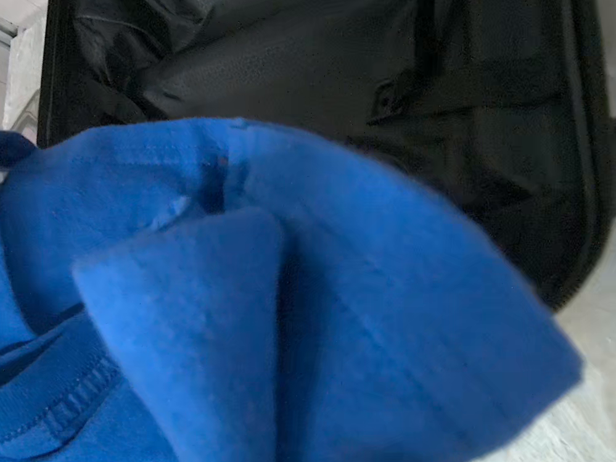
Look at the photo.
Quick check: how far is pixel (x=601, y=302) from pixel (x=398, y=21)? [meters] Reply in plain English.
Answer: Taking depth into account, pixel (x=601, y=302) and pixel (x=398, y=21) are 0.207 m apart.
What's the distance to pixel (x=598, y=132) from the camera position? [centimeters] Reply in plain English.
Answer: The distance between the lens and pixel (x=598, y=132) is 18.6 cm.
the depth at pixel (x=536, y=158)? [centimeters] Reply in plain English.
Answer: The estimated depth of pixel (x=536, y=158) from the camera is 21.8 cm.
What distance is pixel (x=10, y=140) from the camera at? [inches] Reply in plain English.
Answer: From where the picture was taken, pixel (x=10, y=140) is about 5.0 in away.
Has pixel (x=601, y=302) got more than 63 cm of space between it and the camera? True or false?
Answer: false
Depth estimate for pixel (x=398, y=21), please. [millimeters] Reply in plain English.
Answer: The estimated depth of pixel (x=398, y=21) from the camera is 311 mm.
